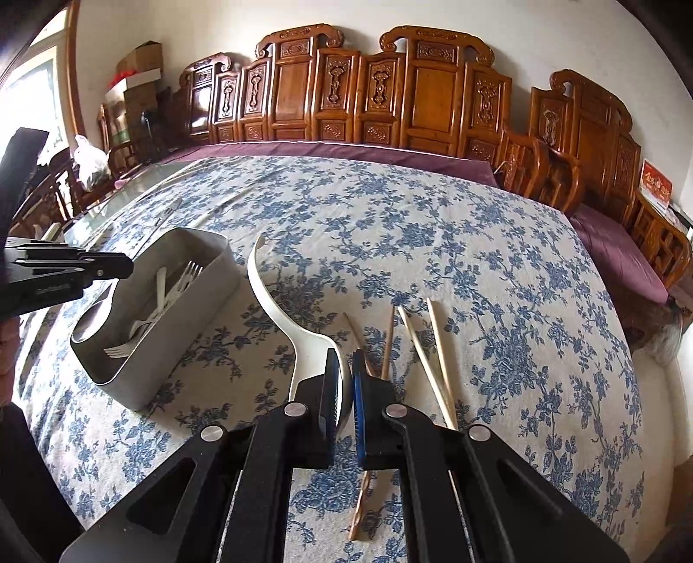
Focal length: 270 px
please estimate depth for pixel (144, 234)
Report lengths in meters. 0.39 meters
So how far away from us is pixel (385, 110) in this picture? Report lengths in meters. 0.99 meters
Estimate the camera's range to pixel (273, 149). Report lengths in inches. 42 inches
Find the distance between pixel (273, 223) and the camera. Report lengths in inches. 15 inches
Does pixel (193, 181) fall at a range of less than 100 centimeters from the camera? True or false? true
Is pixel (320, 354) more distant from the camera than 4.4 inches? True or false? true
